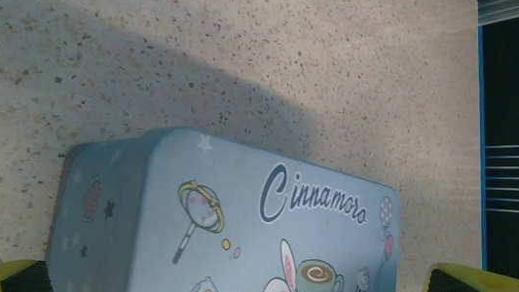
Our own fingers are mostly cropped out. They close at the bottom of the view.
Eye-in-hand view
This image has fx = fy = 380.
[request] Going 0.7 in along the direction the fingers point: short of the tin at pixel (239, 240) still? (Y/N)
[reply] Y.
